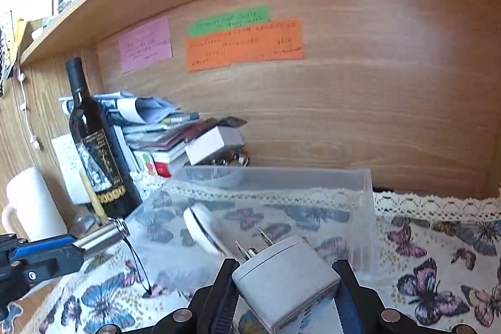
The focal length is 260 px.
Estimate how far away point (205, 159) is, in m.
0.398
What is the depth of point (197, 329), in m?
0.072
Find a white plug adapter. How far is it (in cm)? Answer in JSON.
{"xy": [287, 282], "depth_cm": 9.5}
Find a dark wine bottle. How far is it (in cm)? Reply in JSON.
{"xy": [99, 153], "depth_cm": 31.3}
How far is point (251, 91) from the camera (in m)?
0.390
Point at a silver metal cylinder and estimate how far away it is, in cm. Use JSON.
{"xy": [116, 230], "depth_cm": 14.6}
